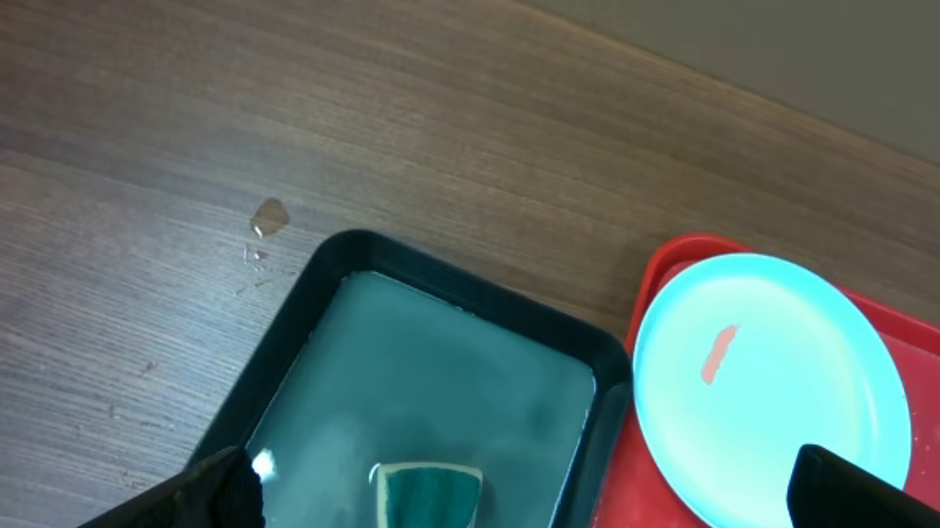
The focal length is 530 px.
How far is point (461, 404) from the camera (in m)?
0.308
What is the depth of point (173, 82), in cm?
35.2
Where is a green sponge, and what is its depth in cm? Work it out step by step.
Location: (428, 491)
Endpoints: (378, 522), (473, 522)
Span in the image = 473 - 378 = 95 px
Actual span ≈ 4.8 cm
Depth = focal length × actual span / span in the image = 530 × 4.8 / 95 = 26.8 cm
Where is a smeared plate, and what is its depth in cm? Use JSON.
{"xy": [752, 327], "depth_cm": 35.8}
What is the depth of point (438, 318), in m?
0.324
